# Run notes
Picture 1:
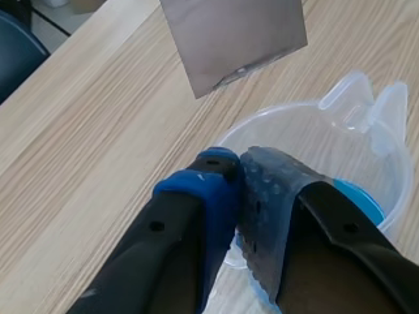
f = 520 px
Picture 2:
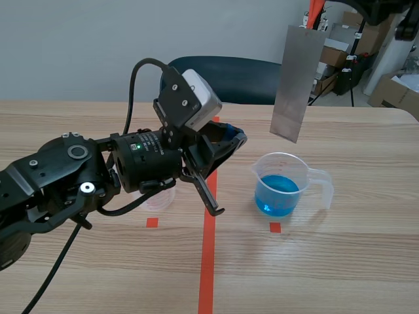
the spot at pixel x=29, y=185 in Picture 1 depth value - 400 mm
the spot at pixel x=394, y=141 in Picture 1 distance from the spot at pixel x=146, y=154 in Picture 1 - 206 mm
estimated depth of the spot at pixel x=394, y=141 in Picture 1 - 235 mm
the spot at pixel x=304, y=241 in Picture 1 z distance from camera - 97 mm
